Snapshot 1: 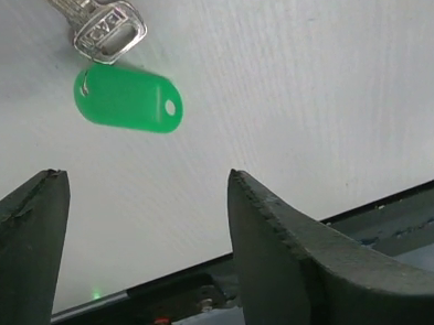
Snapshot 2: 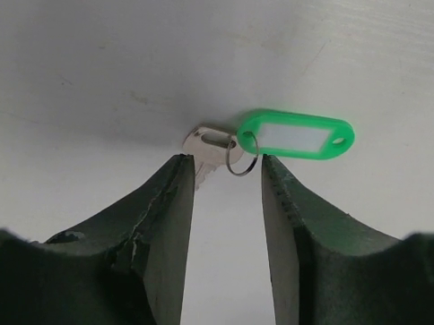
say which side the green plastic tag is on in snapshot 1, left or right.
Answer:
left
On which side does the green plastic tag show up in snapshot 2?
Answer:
right
